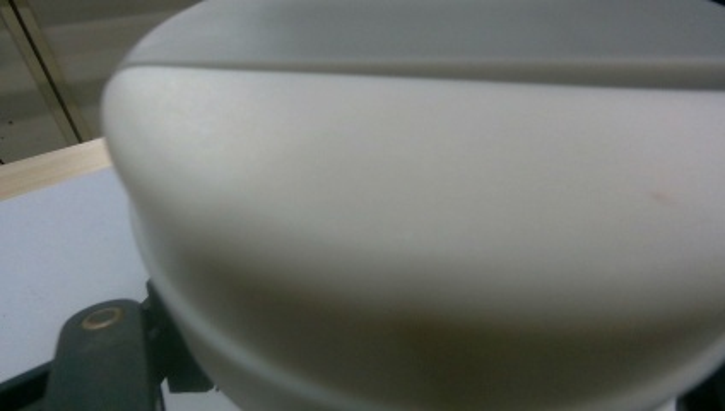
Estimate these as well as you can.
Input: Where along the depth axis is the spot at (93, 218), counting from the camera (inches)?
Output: 8
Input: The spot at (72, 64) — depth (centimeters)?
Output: 108
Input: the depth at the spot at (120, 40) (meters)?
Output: 1.14
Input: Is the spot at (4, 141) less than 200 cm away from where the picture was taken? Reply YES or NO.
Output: YES
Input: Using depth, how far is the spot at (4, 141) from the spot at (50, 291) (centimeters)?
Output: 124
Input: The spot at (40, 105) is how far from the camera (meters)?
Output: 1.05
